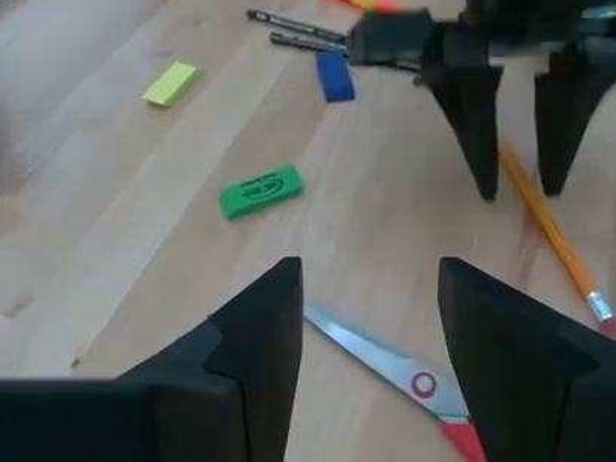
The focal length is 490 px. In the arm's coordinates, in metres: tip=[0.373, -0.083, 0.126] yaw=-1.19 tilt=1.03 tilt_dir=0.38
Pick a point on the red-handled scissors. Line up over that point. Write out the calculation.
Red-handled scissors: at (430, 387)
Where the gripper would land: (353, 429)
Error right in the image ≈ 0.035 m
Error up in the image ≈ 0.015 m
Image right, in the arm's axes = (cos(yaw), sin(yaw)) = (cos(-1.19), sin(-1.19)) = (0.372, -0.928)
Image up, in the arm's axes = (-sin(yaw), cos(yaw)) = (0.928, 0.372)
Move = error right × image right + error up × image up = 0.035 × (0.372, -0.928) + 0.015 × (0.928, 0.372) = (0.027, -0.027) m
New position = tip + move = (0.373, -0.083) + (0.027, -0.027) = (0.400, -0.110) m
Length of the move = √(0.027² + (-0.027)²) = 0.038 m
Lined up to begin with (within 0.02 m)? 0.038 ≥ 0.02, so no
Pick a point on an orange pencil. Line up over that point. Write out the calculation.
Orange pencil: at (562, 246)
Where the gripper would land: (353, 429)
Error right in the image ≈ 0.115 m
Error up in the image ≈ 0.088 m
Image right, in the arm's axes = (cos(yaw), sin(yaw)) = (cos(-1.19), sin(-1.19)) = (0.372, -0.928)
Image up, in the arm's axes = (-sin(yaw), cos(yaw)) = (0.928, 0.372)
Move = error right × image right + error up × image up = 0.115 × (0.372, -0.928) + 0.088 × (0.928, 0.372) = (0.124, -0.074) m
New position = tip + move = (0.373, -0.083) + (0.124, -0.074) = (0.497, -0.157) m
Length of the move = √(0.124² + (-0.074)²) = 0.144 m
Lined up to begin with (within 0.02 m)? 0.144 ≥ 0.02, so no
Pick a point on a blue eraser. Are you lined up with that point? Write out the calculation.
Blue eraser: at (330, 59)
Where the gripper would land: (353, 429)
Error right in the image ≈ -0.009 m
Error up in the image ≈ 0.252 m
Image right, in the arm's axes = (cos(yaw), sin(yaw)) = (cos(-1.19), sin(-1.19)) = (0.372, -0.928)
Image up, in the arm's axes = (-sin(yaw), cos(yaw)) = (0.928, 0.372)
Move = error right × image right + error up × image up = -0.009 × (0.372, -0.928) + 0.252 × (0.928, 0.372) = (0.231, 0.102) m
New position = tip + move = (0.373, -0.083) + (0.231, 0.102) = (0.604, 0.019) m
Length of the move = √(0.231² + 0.102²) = 0.253 m
Lined up (within 0.02 m)? 0.253 ≥ 0.02, so no
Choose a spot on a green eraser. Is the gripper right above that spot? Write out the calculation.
Green eraser: at (270, 189)
Where the gripper would land: (353, 429)
Error right in the image ≈ -0.045 m
Error up in the image ≈ 0.130 m
Image right, in the arm's axes = (cos(yaw), sin(yaw)) = (cos(-1.19), sin(-1.19)) = (0.372, -0.928)
Image up, in the arm's axes = (-sin(yaw), cos(yaw)) = (0.928, 0.372)
Move = error right × image right + error up × image up = -0.045 × (0.372, -0.928) + 0.130 × (0.928, 0.372) = (0.104, 0.090) m
New position = tip + move = (0.373, -0.083) + (0.104, 0.090) = (0.477, 0.007) m
Length of the move = √(0.104² + 0.090²) = 0.138 m
Lined up (within 0.02 m)? 0.138 ≥ 0.02, so no
